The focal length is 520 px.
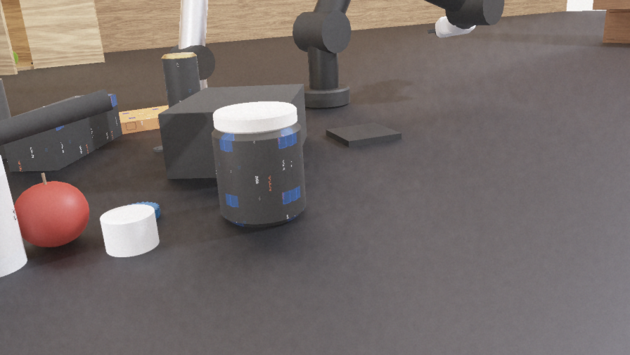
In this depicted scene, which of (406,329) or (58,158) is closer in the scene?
(406,329)

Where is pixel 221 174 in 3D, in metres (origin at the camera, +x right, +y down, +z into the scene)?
(-0.087, -0.003, 0.485)

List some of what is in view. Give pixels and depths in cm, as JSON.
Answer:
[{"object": "jar", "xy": [259, 163], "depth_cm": 46.6}, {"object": "cylinder", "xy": [129, 230], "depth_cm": 44.1}]

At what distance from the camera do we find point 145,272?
41.8cm

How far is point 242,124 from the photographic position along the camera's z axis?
0.46 metres

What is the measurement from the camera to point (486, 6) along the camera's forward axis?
3.261 ft

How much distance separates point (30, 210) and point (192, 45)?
27.03 inches

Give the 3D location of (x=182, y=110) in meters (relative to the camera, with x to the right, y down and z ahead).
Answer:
(-0.160, -0.080, 0.630)

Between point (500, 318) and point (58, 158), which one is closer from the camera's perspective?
point (500, 318)

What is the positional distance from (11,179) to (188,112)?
26.5 centimetres

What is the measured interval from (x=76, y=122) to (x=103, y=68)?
1.39 metres

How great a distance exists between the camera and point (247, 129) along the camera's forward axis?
1.507 feet

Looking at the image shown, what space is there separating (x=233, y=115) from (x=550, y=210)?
0.31 meters

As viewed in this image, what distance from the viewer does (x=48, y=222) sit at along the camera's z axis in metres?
0.45

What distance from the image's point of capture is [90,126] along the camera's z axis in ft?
2.60

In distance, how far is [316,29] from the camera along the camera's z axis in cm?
97.4

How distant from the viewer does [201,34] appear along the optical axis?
106.9 centimetres

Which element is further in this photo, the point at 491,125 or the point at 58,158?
the point at 491,125
